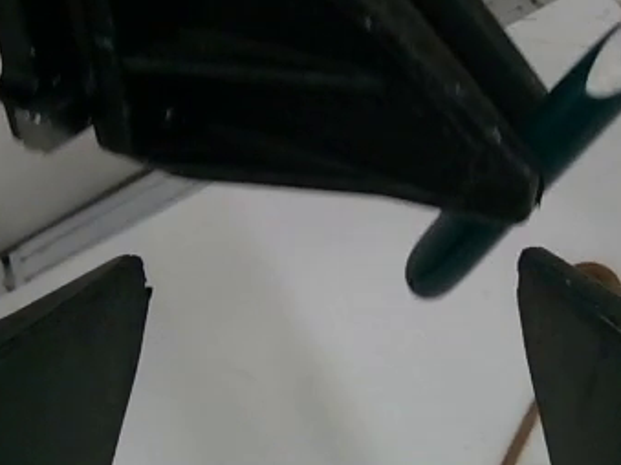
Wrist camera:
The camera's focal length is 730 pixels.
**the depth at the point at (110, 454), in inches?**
About 5in.

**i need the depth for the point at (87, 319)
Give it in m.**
About 0.12m.

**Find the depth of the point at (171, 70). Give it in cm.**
About 13cm.

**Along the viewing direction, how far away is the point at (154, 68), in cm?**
About 13cm.

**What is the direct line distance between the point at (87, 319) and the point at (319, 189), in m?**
About 0.05m.

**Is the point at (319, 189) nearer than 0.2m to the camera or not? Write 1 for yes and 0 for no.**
1

